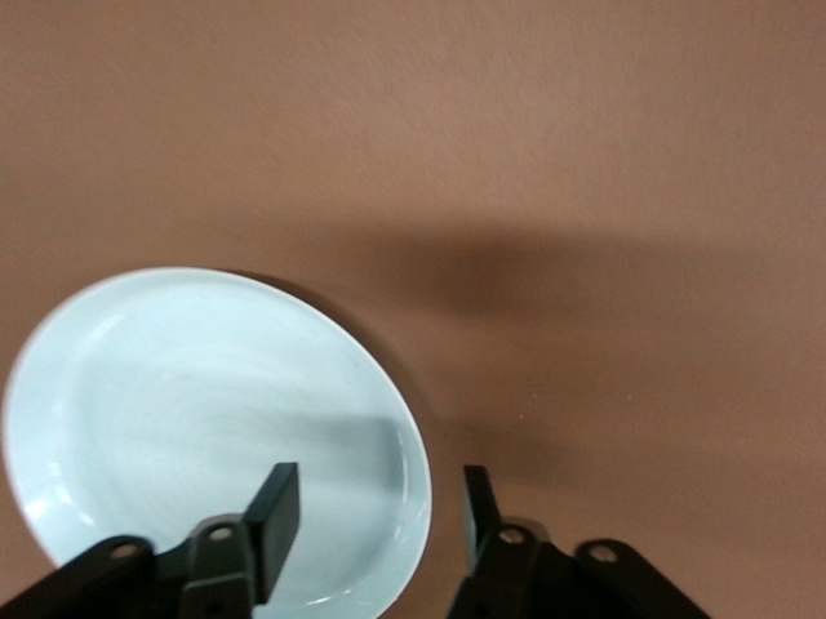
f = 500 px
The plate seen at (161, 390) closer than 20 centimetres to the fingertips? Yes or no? Yes
